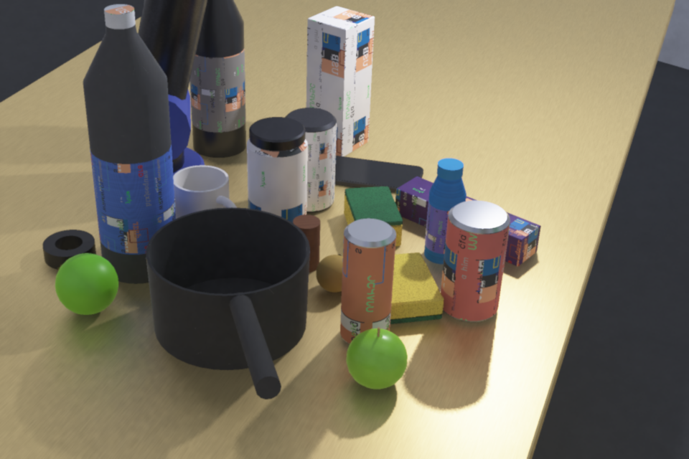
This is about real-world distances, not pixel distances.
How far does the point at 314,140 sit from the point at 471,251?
0.284 metres

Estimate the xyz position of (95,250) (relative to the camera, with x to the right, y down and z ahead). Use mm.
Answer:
(-296, 25, 1223)

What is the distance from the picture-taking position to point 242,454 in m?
0.950

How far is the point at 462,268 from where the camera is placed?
1.099m

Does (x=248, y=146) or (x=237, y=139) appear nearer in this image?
(x=248, y=146)

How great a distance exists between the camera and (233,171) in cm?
141.6

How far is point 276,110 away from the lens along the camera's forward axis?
5.203 feet

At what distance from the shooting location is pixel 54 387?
1.021 meters

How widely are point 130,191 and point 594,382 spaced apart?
3.926ft

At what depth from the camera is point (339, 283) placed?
1.153m

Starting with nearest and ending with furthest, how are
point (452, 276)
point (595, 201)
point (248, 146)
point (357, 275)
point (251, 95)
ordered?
point (357, 275) < point (452, 276) < point (248, 146) < point (595, 201) < point (251, 95)

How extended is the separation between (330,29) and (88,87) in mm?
410

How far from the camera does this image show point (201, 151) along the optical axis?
4.759ft

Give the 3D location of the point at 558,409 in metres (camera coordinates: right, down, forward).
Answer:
(0.402, 0.340, 1.936)

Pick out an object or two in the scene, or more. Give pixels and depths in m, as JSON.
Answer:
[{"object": "box", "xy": [341, 72], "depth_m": 1.392}, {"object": "bottle", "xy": [441, 205], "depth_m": 1.193}]

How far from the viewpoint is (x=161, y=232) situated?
109.9cm

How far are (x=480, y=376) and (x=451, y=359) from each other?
0.038 meters

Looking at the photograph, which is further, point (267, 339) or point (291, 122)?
point (291, 122)
